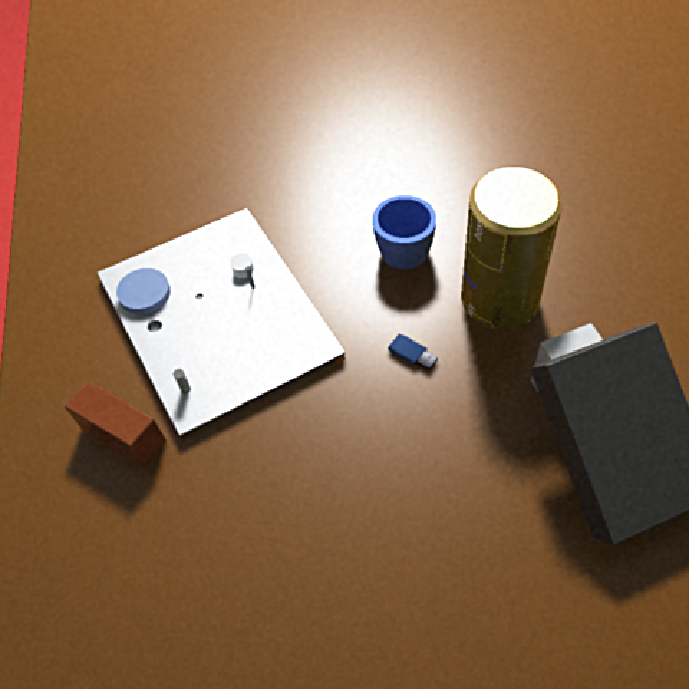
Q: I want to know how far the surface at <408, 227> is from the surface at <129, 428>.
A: 11 inches
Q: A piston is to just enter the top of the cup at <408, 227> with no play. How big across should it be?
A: 2 inches
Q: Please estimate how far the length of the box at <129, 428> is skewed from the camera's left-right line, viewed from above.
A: 33°
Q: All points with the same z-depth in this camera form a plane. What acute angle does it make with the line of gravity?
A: 56°
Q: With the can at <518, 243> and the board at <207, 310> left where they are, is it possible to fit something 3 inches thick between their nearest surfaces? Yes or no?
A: yes
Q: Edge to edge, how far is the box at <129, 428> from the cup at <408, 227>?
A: 9 inches
